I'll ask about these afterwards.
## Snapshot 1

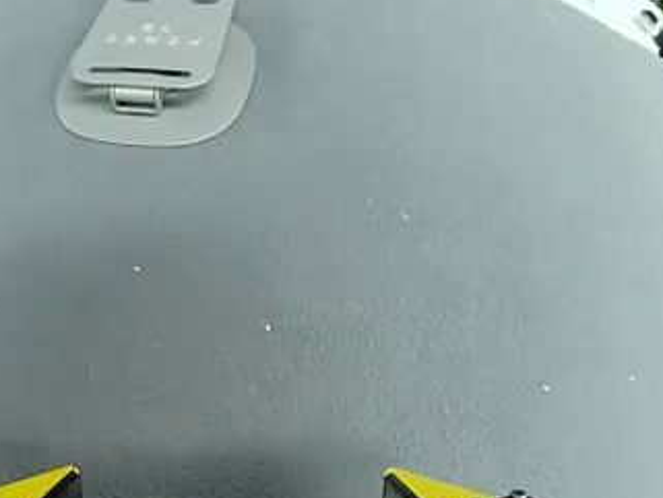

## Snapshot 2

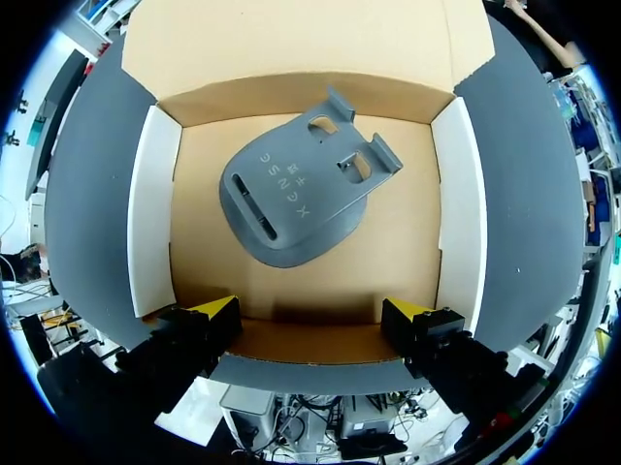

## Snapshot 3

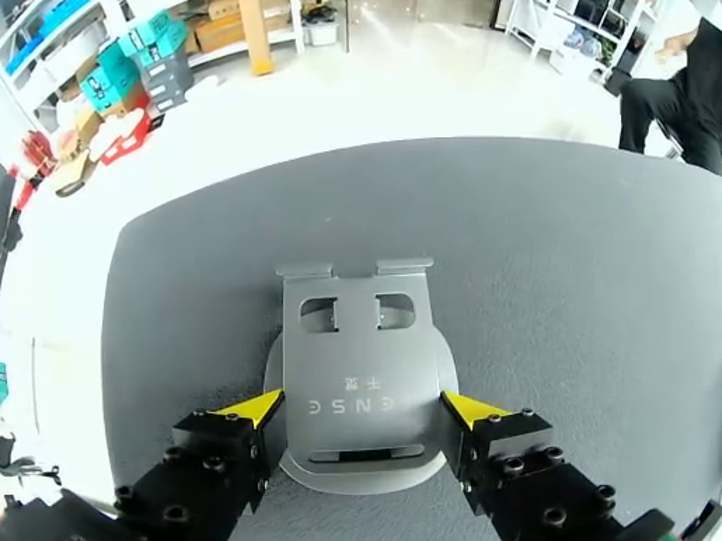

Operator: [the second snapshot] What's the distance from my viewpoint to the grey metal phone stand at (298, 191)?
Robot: 0.097 m
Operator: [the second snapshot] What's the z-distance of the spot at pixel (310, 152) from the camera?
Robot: 0.097 m
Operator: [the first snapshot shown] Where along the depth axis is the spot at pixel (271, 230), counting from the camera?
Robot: 0.150 m
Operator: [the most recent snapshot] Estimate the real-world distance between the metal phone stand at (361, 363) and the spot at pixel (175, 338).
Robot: 0.099 m
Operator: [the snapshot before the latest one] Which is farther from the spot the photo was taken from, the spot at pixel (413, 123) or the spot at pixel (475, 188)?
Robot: the spot at pixel (413, 123)
